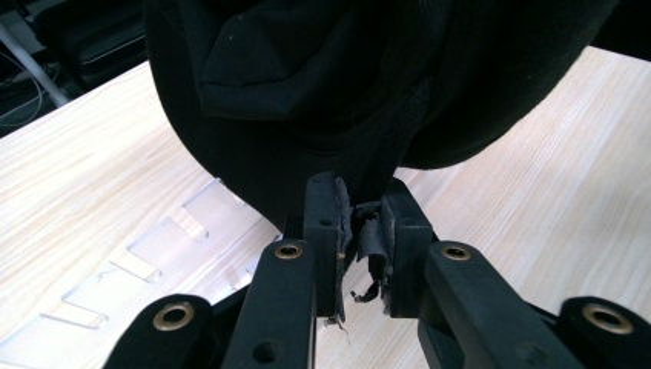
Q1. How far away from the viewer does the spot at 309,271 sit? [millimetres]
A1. Estimated at 67mm.

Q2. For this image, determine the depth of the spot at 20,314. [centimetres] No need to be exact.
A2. Maybe 25cm.

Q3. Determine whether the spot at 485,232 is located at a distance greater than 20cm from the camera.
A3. yep

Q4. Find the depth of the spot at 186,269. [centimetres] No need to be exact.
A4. The depth is 25cm.

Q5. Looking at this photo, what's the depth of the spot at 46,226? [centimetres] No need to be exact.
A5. Depth: 30cm.

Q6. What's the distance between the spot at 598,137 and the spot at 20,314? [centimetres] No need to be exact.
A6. roughly 50cm

